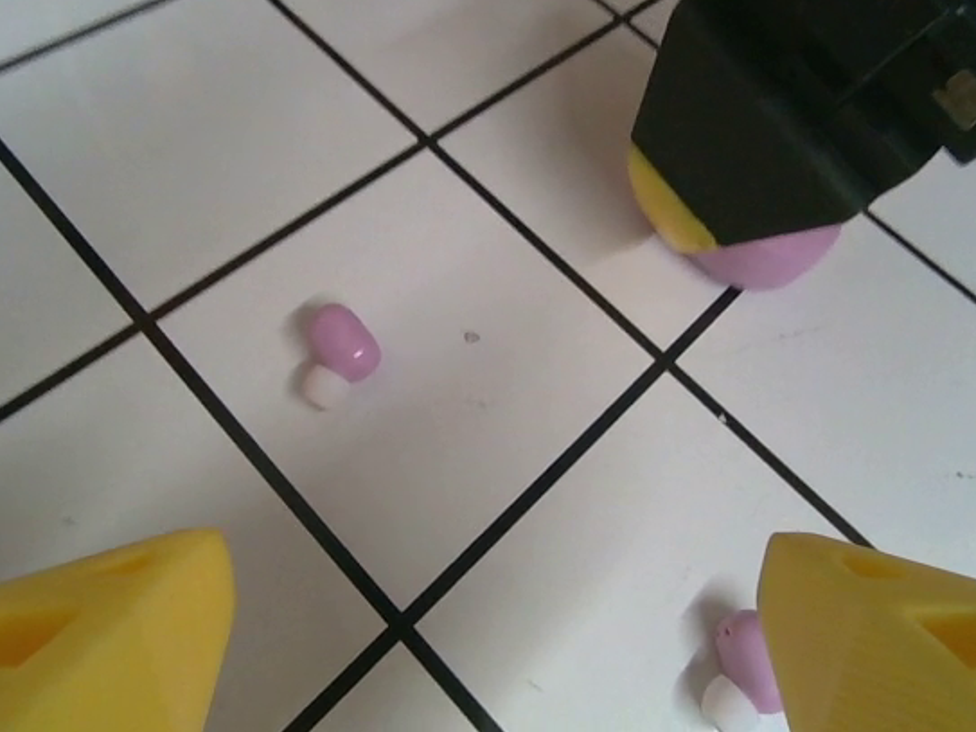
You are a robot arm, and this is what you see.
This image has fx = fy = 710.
Operator: Ignore everything else; how wide is the tile located at (507, 362)? (Unit: cm)
Robot: 9.3
Operator: Estimate how far from the lens the tile located at (507, 362) is. (Unit: cm)
Robot: 19.5
